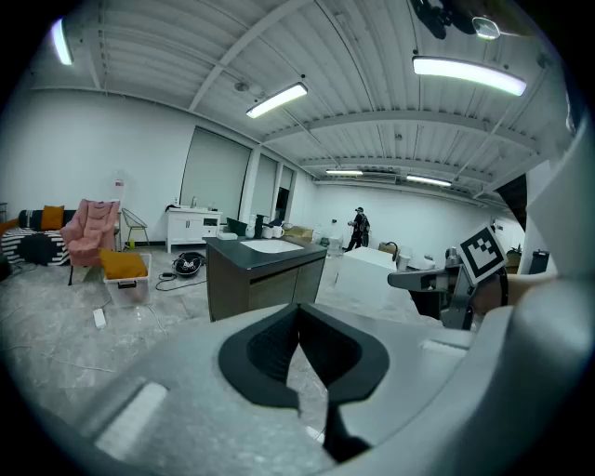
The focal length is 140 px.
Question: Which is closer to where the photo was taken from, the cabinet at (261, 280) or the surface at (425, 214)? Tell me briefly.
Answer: The cabinet at (261, 280) is closer to the camera.

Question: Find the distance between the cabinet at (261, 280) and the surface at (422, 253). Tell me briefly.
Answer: Roughly 524 cm in a straight line.

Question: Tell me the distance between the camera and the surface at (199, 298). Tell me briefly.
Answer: That's 121 cm.

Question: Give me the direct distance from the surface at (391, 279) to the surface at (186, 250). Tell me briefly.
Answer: They're about 307 cm apart.

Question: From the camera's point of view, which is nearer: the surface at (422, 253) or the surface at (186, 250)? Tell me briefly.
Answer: The surface at (186, 250) is closer.

